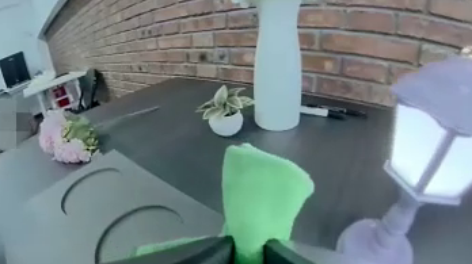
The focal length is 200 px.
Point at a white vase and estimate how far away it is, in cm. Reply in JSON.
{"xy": [277, 57], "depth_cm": 33.4}
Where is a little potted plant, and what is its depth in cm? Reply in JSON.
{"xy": [223, 113], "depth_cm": 34.4}
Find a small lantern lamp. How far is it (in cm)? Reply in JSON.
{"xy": [437, 144], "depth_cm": 7.7}
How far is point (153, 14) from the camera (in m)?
0.776
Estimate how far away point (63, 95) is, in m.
1.639
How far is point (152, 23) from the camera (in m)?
0.808
